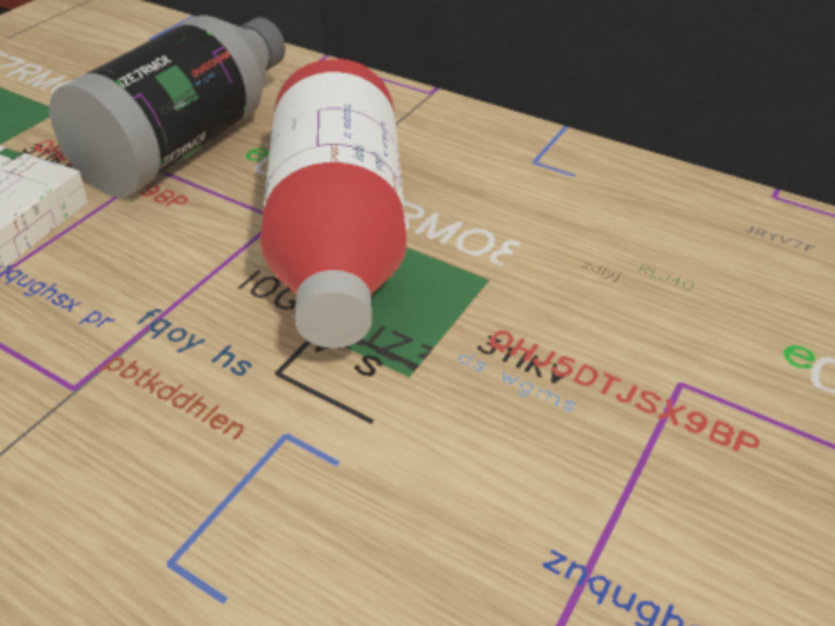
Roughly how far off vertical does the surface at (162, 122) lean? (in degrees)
20
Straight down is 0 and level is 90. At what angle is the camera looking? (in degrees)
47
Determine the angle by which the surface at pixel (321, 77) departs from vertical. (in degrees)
80
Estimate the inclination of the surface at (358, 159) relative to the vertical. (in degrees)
69
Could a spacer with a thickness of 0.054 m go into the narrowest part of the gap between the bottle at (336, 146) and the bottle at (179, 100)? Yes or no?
No.
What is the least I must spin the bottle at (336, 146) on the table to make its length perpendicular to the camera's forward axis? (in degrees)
86
